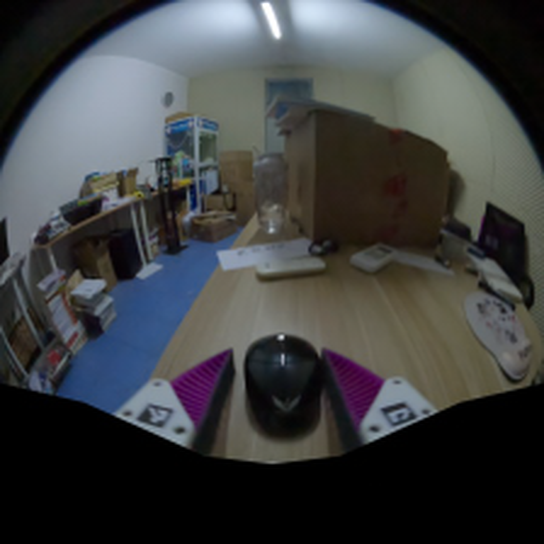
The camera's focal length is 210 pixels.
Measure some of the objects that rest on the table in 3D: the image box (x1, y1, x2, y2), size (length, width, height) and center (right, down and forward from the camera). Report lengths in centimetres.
- black computer mouse: [245, 333, 323, 435], [7.9, 6.2, 4.2], [1.0, 9.4, 16.0] cm

